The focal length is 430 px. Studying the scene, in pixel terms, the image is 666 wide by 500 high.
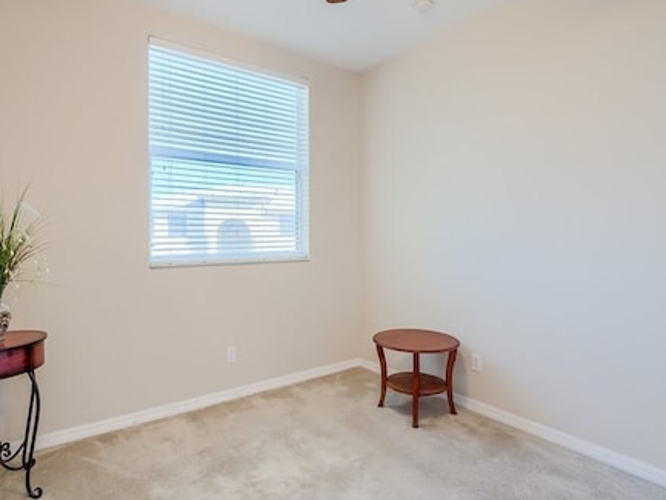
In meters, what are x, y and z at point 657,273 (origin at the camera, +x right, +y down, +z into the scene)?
(1.62, 0.11, 2.21)

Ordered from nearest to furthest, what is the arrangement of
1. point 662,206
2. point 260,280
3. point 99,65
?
point 662,206 → point 99,65 → point 260,280

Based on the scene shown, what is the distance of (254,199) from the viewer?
11.1ft

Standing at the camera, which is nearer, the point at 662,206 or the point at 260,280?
the point at 662,206

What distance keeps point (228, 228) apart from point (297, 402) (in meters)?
1.39

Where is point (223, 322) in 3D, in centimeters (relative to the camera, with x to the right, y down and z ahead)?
(-82, 53, 318)

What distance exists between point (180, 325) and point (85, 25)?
2.00 metres

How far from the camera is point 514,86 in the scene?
109 inches

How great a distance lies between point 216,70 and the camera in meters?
3.10

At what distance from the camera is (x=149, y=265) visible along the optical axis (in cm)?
281

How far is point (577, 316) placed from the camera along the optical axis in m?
2.53

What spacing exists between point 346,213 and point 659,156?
7.59ft

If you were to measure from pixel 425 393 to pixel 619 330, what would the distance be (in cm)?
116

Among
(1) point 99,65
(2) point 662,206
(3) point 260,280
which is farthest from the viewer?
(3) point 260,280

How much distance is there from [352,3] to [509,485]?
2.90m

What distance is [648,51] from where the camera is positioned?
2176mm

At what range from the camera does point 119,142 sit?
8.70 feet

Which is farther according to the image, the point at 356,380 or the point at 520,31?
the point at 356,380

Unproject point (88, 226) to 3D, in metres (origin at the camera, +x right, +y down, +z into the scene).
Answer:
(-1.51, -0.14, 2.56)

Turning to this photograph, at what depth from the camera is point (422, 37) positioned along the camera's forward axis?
322 centimetres

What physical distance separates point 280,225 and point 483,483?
2.27m

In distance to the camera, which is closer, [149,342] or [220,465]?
[220,465]

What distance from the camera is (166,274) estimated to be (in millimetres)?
2889
